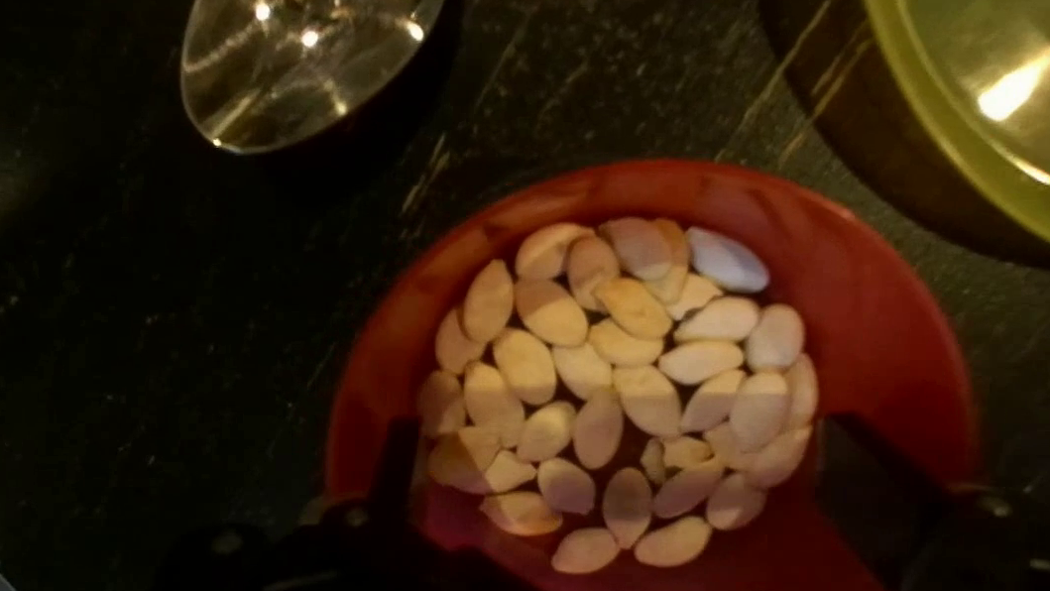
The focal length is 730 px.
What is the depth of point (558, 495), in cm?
17.5
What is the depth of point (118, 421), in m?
0.187
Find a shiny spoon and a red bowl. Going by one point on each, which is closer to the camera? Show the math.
Shiny spoon: pixel (290, 56), depth ≈ 13.9 cm
Red bowl: pixel (787, 568), depth ≈ 17.3 cm
Comparison: 13.9 < 17.3
Closer: shiny spoon
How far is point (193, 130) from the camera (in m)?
0.165
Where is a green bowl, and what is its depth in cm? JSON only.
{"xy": [999, 58], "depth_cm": 15.4}
